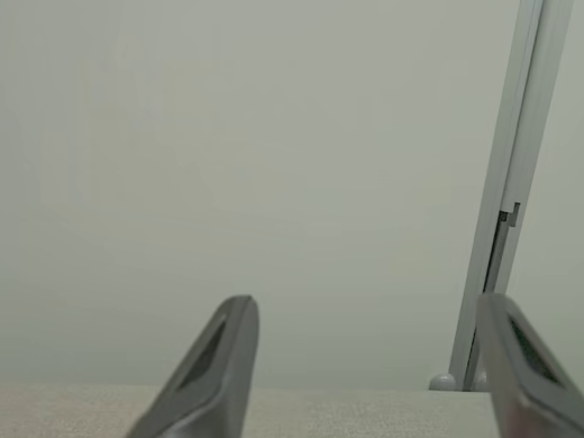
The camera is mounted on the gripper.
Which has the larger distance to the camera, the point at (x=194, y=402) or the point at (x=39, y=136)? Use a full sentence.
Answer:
Between the point at (x=194, y=402) and the point at (x=39, y=136), the object deeper in the scene is the point at (x=39, y=136).
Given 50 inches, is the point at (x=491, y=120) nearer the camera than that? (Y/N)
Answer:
Y
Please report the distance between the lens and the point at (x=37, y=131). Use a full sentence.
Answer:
The camera is separated from the point at (x=37, y=131) by 26.4 inches.
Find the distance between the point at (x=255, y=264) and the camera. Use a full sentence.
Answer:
In this image, the depth of the point at (x=255, y=264) is roughly 28.3 inches.
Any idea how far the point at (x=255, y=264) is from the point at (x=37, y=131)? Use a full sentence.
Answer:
The point at (x=255, y=264) and the point at (x=37, y=131) sit about 11.2 inches from each other.
